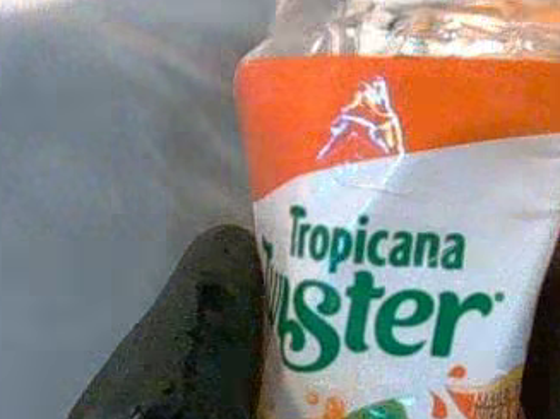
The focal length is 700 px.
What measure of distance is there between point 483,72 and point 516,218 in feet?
0.05

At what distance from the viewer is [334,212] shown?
74mm

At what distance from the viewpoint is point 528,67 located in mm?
69

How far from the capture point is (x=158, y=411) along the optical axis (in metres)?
0.06

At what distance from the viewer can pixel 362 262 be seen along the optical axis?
7.3cm

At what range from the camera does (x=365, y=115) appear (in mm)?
71

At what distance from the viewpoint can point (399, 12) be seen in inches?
2.98

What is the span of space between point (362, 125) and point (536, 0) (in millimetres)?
26

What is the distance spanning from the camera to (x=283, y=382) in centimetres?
7.9

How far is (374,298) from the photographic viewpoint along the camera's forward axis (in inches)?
2.90

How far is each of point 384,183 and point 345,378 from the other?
0.02 m

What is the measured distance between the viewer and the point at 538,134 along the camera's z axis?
0.228 ft

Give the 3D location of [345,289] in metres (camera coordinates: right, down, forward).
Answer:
(0.007, 0.009, 0.074)

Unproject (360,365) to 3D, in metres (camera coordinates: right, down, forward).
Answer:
(0.009, 0.017, 0.075)

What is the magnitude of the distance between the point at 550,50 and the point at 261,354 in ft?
0.15

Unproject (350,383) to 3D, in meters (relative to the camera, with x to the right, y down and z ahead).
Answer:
(0.008, 0.019, 0.075)

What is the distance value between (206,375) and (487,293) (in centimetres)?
3.1

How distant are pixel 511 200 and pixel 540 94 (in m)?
0.01
